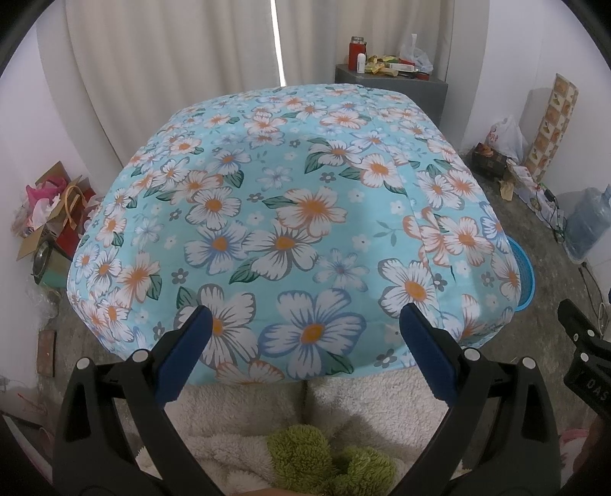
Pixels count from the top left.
Question: From the camera's point of view, which is nearer: the spot at (146, 273) or the spot at (154, 123)?
1: the spot at (154, 123)
2: the spot at (146, 273)
Answer: 2

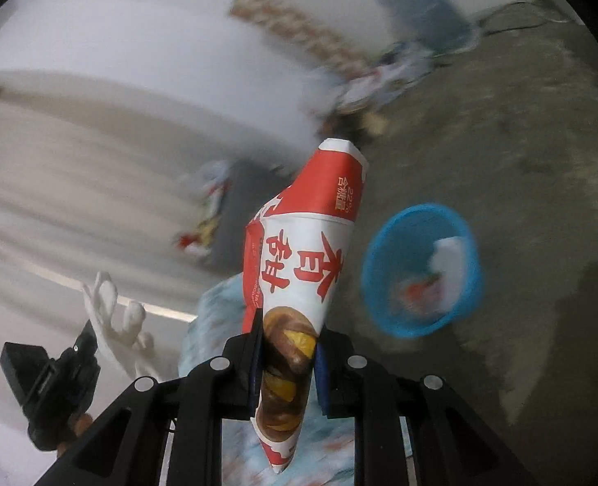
Question: From the camera's point of view, which is nearer: the spot at (459, 265) or the spot at (303, 454)?
1: the spot at (459, 265)
2: the spot at (303, 454)
Answer: 2

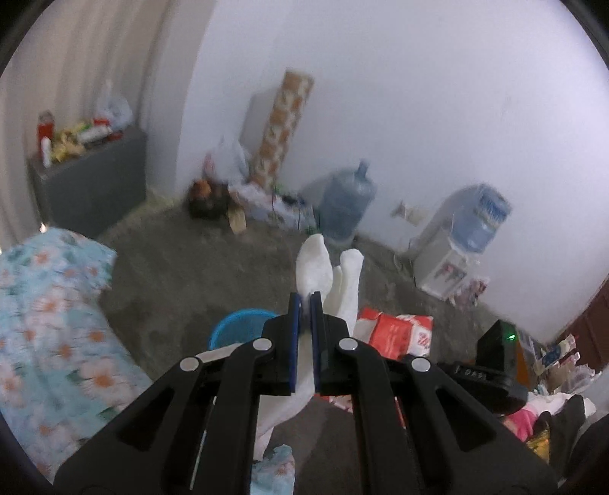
Question: From the camera's point of view, which is nearer: the spot at (304, 427) or the spot at (254, 137)?
1: the spot at (304, 427)
2: the spot at (254, 137)
Answer: 1

